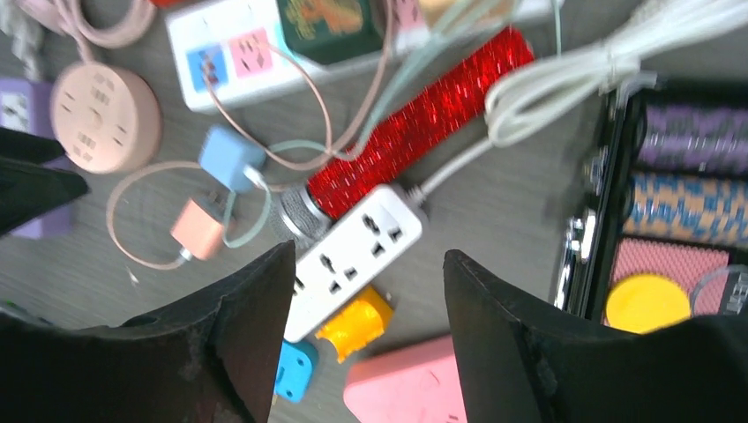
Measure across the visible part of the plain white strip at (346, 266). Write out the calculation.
Actual span ≈ 5.0 cm
Endpoints: (322, 240), (364, 286)
Span in pixels = sqrt((364 - 322)^2 + (286 - 240)^2) = 62 px
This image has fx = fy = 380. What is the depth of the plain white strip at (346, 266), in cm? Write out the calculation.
Distance = focal length * actual span / span in pixels = 380 * 5.0 / 62 = 30.6 cm
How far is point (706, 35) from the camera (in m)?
0.23
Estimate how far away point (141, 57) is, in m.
0.36
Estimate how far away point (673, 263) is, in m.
0.25
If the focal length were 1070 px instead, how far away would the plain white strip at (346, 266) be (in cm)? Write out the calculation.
Distance = focal length * actual span / span in pixels = 1070 * 5.0 / 62 = 86.3 cm
